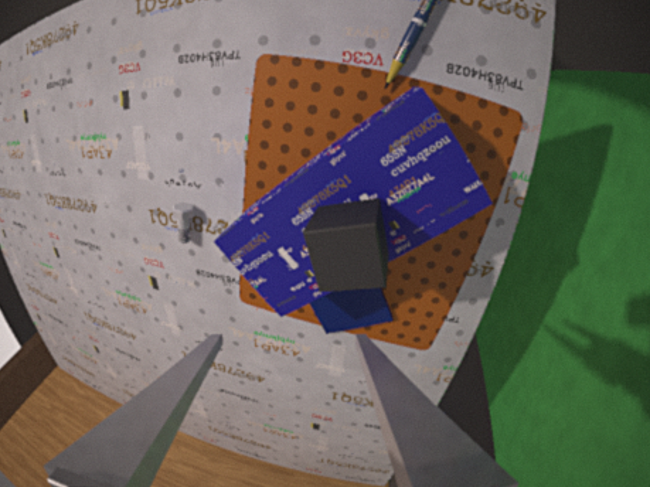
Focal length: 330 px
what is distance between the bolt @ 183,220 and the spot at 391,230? My estimate is 251 mm.
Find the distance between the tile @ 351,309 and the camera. Estimated at 385 mm.
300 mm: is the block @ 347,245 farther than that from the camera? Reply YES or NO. NO
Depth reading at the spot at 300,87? The camera is 287 mm from the spot at 300,87.
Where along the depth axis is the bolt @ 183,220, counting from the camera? Roughly 364 mm.
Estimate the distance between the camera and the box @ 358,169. 229 mm, roughly.
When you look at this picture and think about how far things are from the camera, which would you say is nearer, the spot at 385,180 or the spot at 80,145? The closer one is the spot at 385,180.
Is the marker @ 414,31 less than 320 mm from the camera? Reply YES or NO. YES
